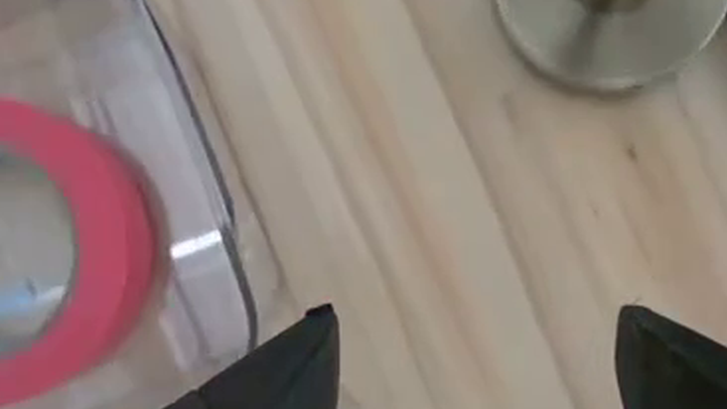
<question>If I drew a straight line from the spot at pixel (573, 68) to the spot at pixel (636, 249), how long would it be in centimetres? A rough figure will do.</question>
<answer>8 cm.</answer>
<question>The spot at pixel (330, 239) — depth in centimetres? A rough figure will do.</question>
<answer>28 cm.</answer>
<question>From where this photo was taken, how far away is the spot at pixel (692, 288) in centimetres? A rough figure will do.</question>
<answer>27 cm.</answer>
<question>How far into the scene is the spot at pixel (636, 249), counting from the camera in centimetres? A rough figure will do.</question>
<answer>27 cm.</answer>
